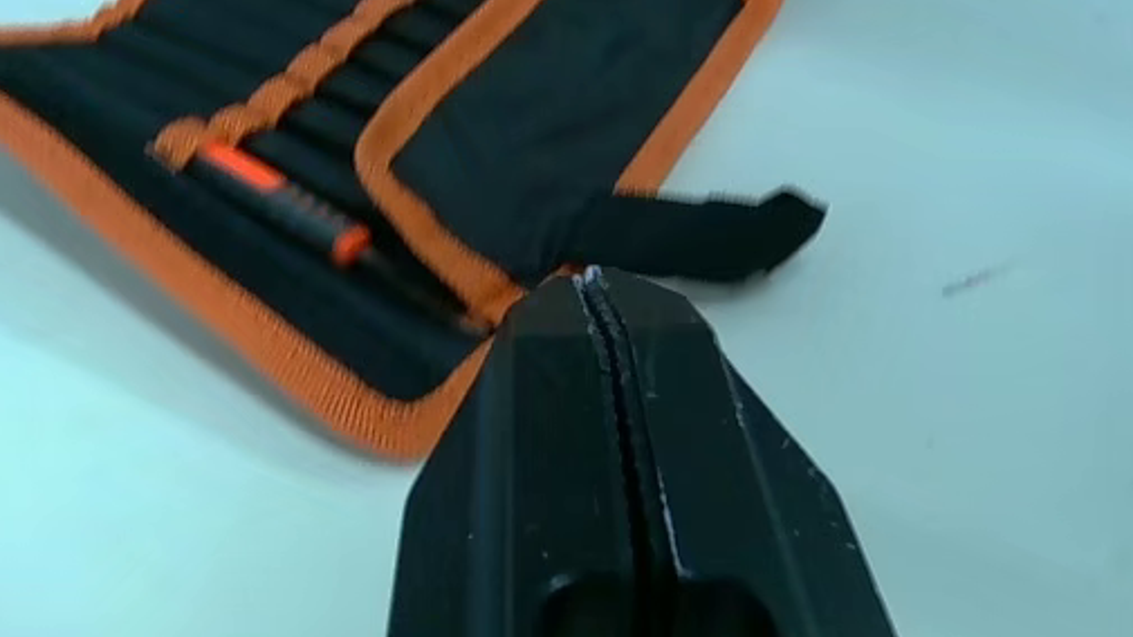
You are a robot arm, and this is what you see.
Prompt: If the strap near (649,236) tows the tool roll near (413,97) behind it, which way is the pair heading in the image, right or left?
Response: right

Prompt: For the tool roll near (413,97) to have a larger x coordinate than the strap near (649,236), which way must the x-axis increase across the image: left or right?
Response: left

